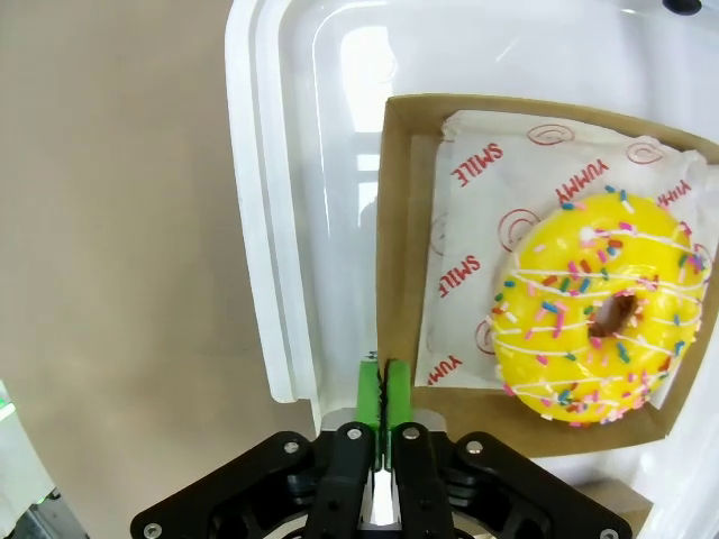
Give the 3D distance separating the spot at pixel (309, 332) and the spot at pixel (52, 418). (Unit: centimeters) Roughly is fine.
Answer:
Approximately 24 centimeters.
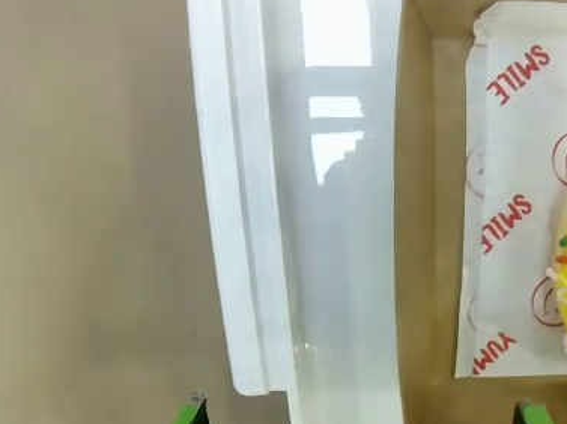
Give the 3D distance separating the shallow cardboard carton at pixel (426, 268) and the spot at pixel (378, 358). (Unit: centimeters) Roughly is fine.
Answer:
Approximately 4 centimeters.
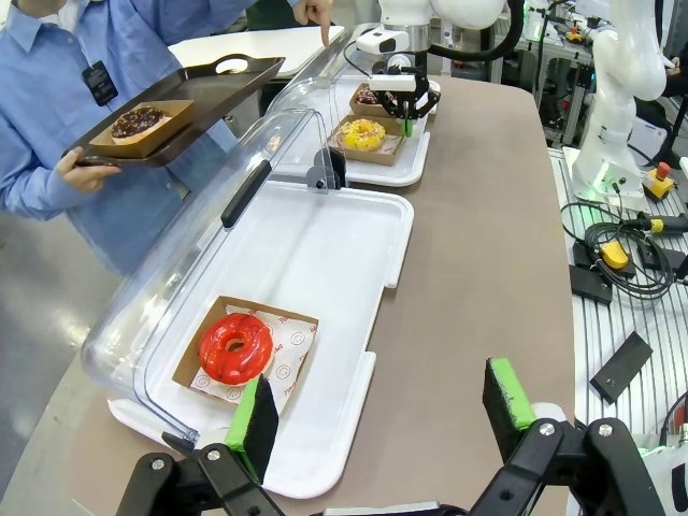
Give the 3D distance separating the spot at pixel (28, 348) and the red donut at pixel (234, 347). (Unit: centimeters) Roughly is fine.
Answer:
Approximately 182 centimeters.
